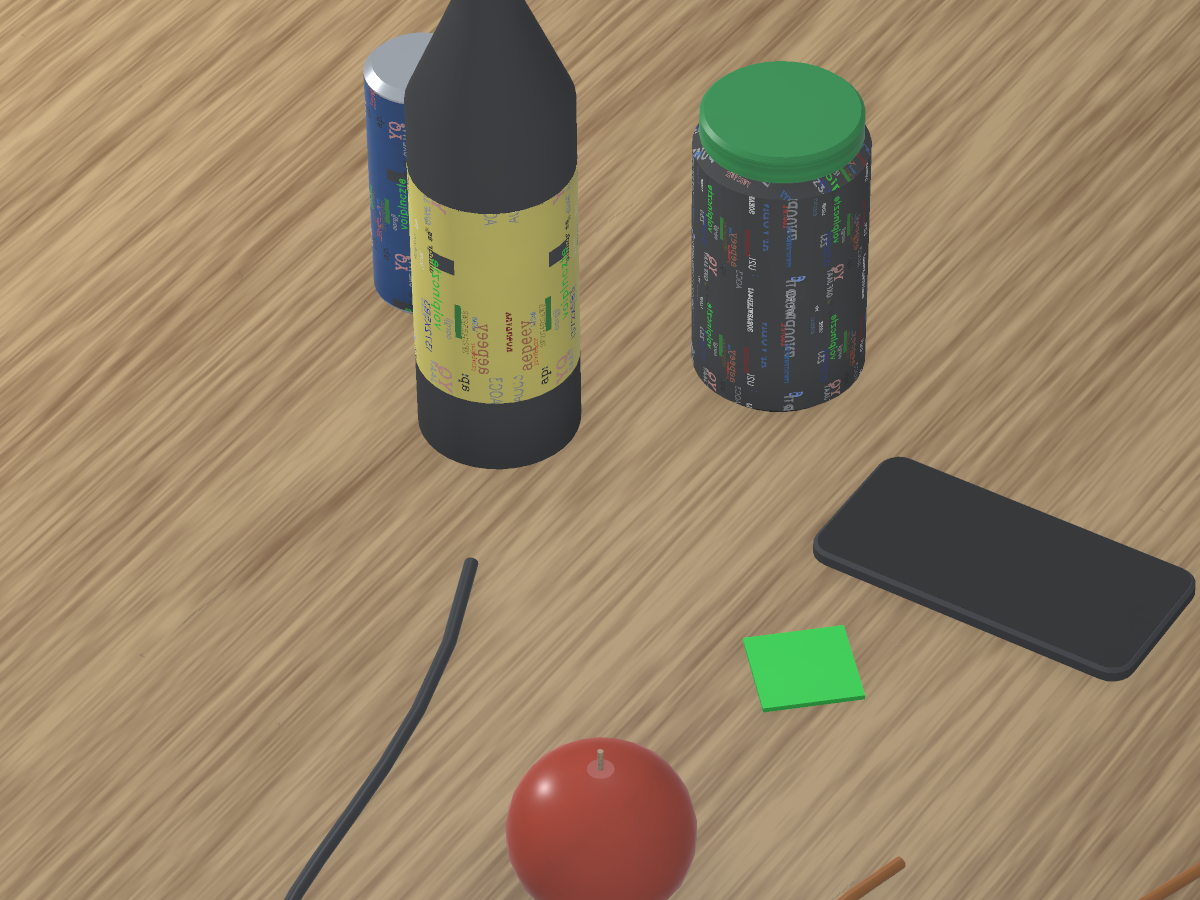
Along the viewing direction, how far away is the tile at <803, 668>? 2.27 m
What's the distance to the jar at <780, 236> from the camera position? 2.33 m
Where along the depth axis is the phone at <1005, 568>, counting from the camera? 2.31 m
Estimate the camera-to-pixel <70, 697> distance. 2.27 m
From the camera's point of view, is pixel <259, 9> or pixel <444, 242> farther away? pixel <259, 9>
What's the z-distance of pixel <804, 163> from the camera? 2.31 m
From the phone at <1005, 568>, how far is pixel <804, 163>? 0.20 m
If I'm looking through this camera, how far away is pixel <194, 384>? 2.42 m
